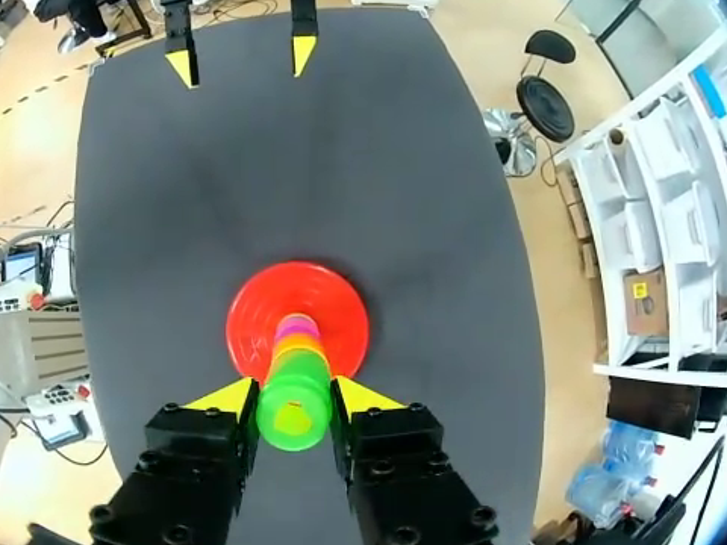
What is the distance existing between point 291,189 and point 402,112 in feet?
0.70

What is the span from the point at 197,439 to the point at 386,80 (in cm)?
53.1

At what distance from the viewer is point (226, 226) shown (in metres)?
0.38

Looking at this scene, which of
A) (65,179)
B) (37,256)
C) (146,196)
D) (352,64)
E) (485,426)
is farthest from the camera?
(65,179)

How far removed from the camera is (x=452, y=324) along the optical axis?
422 millimetres

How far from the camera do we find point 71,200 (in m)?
0.99

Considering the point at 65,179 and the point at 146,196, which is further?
the point at 65,179

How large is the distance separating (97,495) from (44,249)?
117.3 cm

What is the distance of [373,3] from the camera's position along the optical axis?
1.37 m

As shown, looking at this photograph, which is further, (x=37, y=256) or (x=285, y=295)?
(x=37, y=256)

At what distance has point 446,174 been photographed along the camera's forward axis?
0.45m

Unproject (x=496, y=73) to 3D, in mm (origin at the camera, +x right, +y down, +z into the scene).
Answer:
(791, -1076, 1423)

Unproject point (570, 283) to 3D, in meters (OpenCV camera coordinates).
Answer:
(1.021, 0.059, 1.329)

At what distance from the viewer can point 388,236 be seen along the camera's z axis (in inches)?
16.51

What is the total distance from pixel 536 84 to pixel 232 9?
1.62 metres

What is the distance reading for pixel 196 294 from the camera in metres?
0.37

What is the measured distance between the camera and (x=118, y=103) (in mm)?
366
